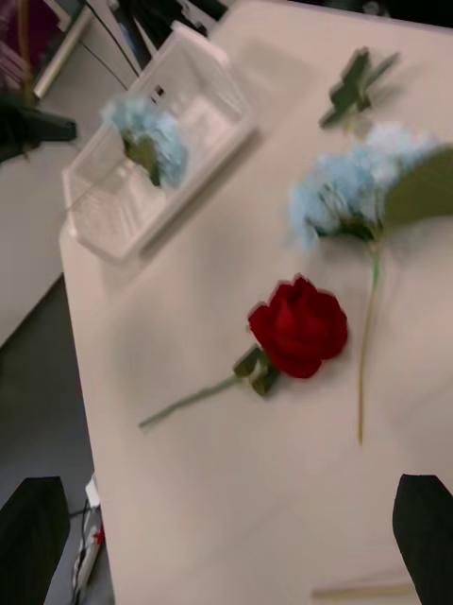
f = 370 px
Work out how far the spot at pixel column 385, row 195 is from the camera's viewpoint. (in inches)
12.7

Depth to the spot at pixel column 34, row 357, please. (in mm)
2501

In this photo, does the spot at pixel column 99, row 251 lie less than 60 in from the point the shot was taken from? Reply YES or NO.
YES

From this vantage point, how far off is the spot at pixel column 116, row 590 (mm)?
436

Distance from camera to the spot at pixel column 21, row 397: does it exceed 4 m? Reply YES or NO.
NO

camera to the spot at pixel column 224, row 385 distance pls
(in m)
0.447

